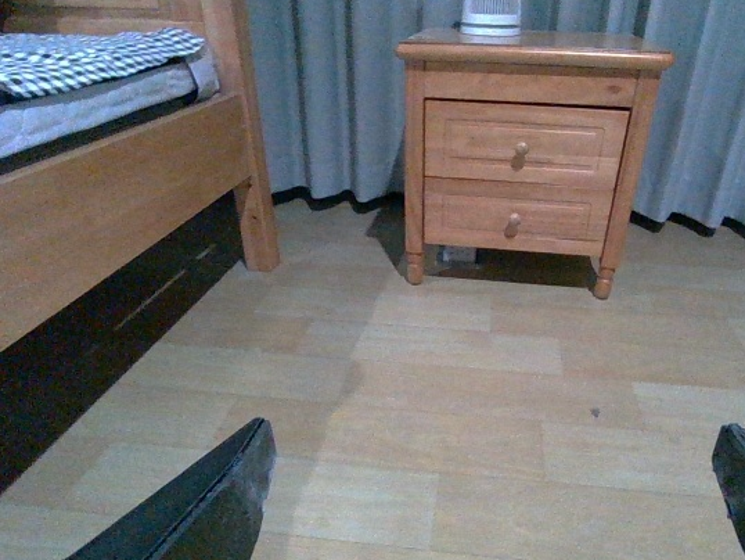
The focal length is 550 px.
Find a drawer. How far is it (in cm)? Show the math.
Position in the image: (568, 146)
Opposite edges: (426, 137), (621, 150)
Apparent span = √((621 − 426)² + (150 − 137)²) = 195 px
Actual span ≈ 35.5 cm
Distance = focal length × actual span ÷ apparent span = 550 × 35.5 ÷ 195 = 100.1 cm
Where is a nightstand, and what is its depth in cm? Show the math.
Position in the image: (528, 125)
Opposite edges: (406, 150), (640, 169)
Apparent span = √((640 − 406)² + (169 − 150)²) = 235 px
Actual span ≈ 42.9 cm
Distance = focal length × actual span ÷ apparent span = 550 × 42.9 ÷ 235 = 100.4 cm
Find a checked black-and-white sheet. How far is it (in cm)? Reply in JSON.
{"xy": [42, 65], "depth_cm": 67.7}
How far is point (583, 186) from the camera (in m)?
1.03
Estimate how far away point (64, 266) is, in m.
0.67
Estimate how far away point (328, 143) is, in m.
1.38
